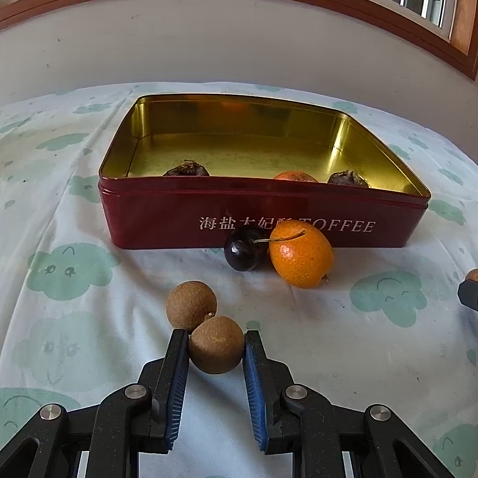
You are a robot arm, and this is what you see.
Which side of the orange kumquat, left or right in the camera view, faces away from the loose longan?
Right

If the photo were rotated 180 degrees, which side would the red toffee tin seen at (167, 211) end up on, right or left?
Right

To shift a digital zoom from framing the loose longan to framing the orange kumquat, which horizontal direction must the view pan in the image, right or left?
Right

